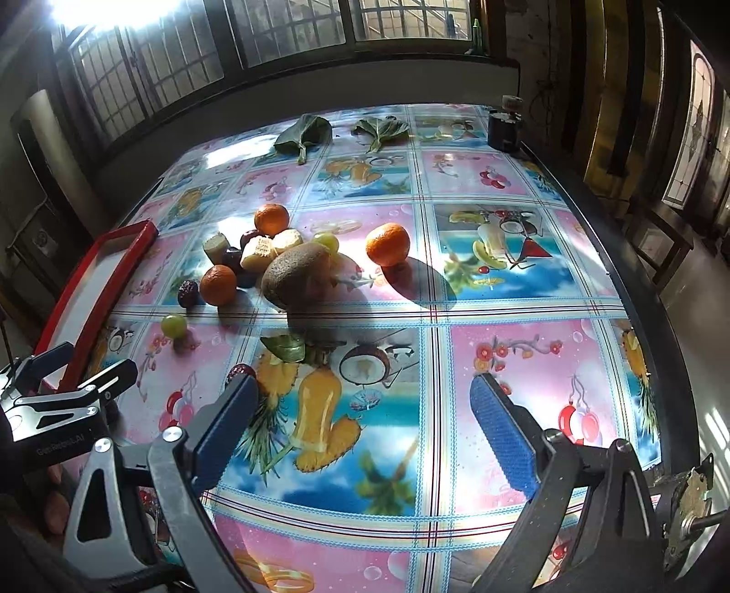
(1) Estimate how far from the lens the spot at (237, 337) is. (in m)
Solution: Approximately 0.213 meters.
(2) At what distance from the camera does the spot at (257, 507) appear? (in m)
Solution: It's roughly 0.129 meters from the lens.
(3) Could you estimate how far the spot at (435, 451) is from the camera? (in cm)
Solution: 14.2 centimeters or so.
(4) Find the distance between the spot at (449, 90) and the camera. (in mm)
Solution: About 968 millimeters from the camera.
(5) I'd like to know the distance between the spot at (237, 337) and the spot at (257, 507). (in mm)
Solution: That's roughly 134 millimeters.
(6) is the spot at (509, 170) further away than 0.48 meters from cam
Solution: nope
